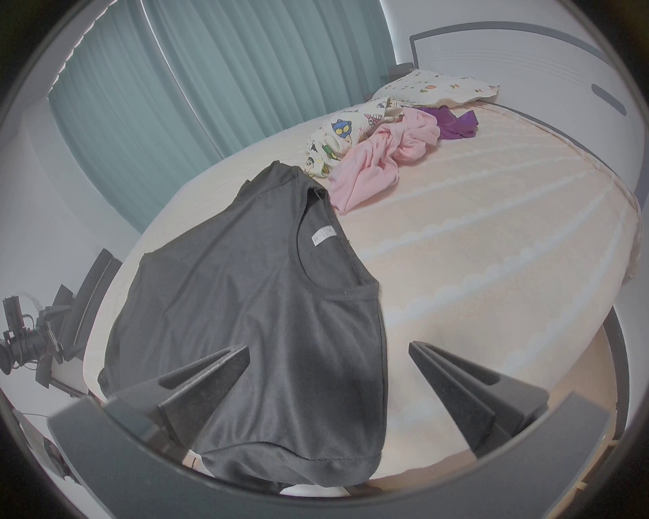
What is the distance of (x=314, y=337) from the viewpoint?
0.473ft

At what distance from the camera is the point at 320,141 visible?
0.977 feet

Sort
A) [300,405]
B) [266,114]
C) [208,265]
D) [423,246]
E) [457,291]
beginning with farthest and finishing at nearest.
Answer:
1. [266,114]
2. [208,265]
3. [423,246]
4. [457,291]
5. [300,405]

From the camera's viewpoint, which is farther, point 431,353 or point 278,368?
point 278,368

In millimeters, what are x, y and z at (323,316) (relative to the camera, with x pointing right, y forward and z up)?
(-1, 154, -51)

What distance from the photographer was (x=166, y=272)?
0.300 metres

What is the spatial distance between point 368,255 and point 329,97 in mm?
1615

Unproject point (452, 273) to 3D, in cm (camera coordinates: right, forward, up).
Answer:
(12.0, 14.1, -1.3)

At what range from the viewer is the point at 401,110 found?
0.967 ft

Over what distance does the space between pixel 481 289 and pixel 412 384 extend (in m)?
0.101

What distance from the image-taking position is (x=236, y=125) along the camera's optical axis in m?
1.149

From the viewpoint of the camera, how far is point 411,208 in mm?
209

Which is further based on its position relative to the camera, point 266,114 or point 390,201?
point 266,114

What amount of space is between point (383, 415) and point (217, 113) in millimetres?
1846

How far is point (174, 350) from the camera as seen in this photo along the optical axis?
17.2 centimetres

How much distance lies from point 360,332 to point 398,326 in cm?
3.2

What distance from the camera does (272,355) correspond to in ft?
0.465

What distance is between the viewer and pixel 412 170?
0.864 feet

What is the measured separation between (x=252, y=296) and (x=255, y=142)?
1.613m

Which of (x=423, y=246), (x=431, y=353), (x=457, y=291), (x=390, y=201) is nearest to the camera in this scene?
(x=431, y=353)

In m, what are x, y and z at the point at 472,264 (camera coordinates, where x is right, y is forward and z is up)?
(0.144, 0.139, -0.004)

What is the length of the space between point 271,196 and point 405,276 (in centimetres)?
29.7

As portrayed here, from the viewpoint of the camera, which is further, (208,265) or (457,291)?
(208,265)
